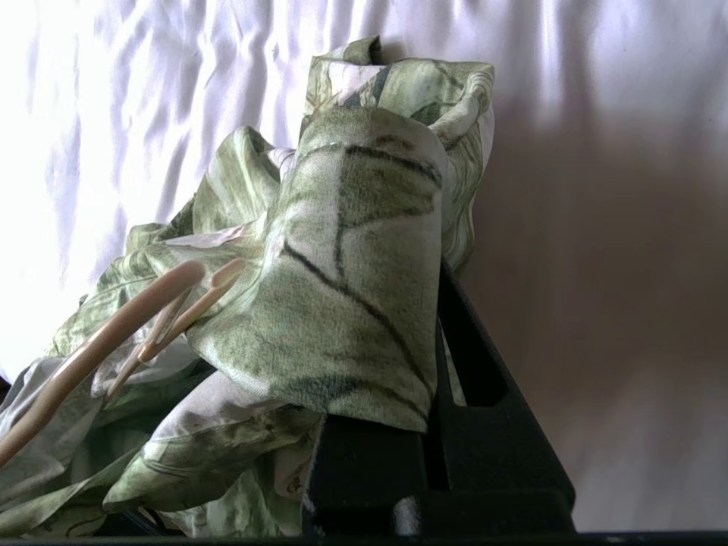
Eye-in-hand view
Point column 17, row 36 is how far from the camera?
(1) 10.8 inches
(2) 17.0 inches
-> 2
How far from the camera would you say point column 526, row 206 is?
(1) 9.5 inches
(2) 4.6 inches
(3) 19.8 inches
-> 1
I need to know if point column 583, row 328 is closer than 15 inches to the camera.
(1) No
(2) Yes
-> 2
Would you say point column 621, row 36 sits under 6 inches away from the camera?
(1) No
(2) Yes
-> 1
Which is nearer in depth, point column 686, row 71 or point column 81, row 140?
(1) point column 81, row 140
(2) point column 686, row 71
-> 2
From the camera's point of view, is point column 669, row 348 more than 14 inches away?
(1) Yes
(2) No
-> 2
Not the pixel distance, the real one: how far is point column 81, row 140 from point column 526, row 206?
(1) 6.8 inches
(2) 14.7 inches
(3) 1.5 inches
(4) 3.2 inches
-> 2
